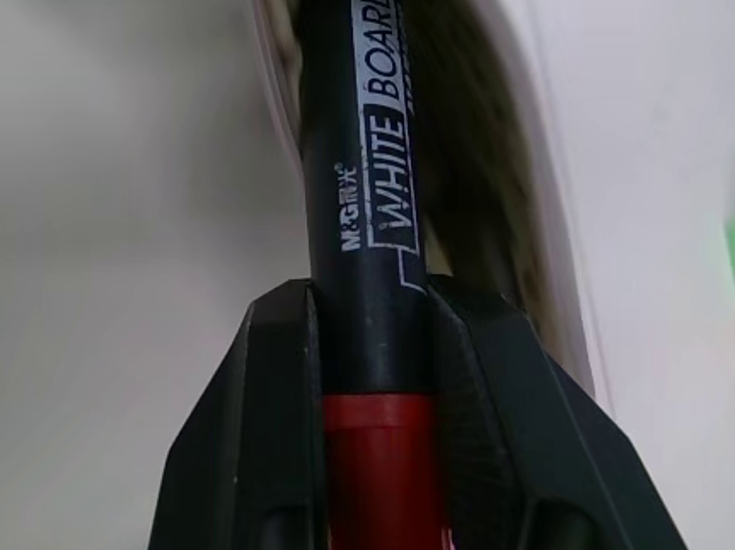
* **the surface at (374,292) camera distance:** 3.6 in
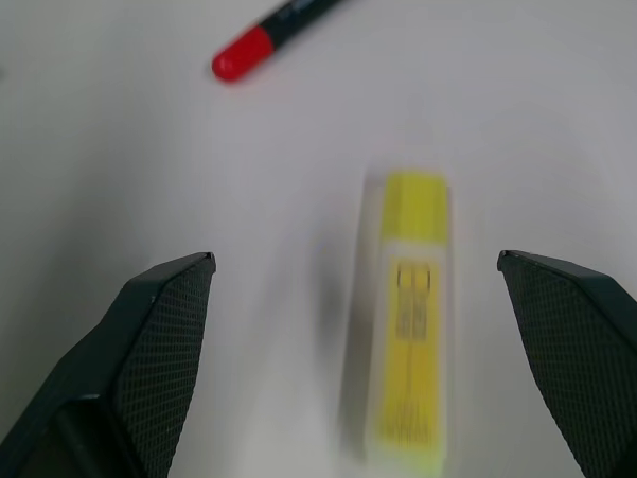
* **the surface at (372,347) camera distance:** 5.8 in
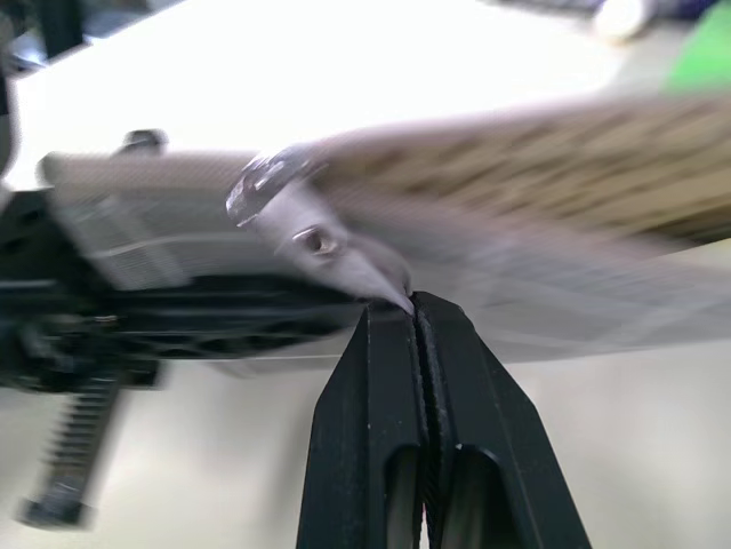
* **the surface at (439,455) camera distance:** 2.4 in
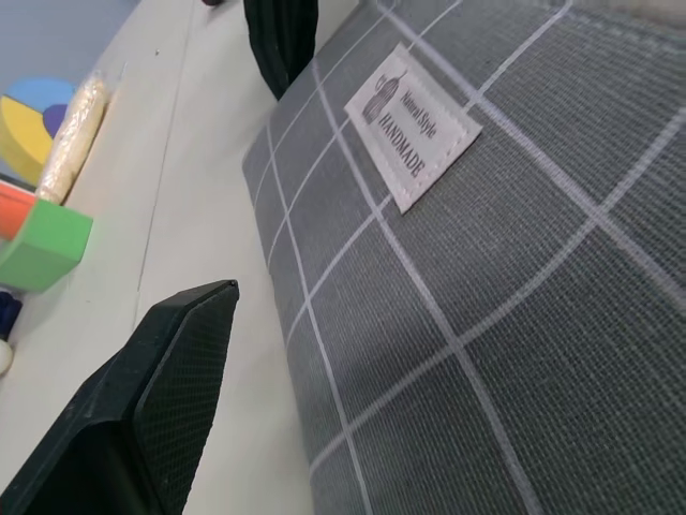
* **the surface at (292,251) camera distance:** 6.1 in
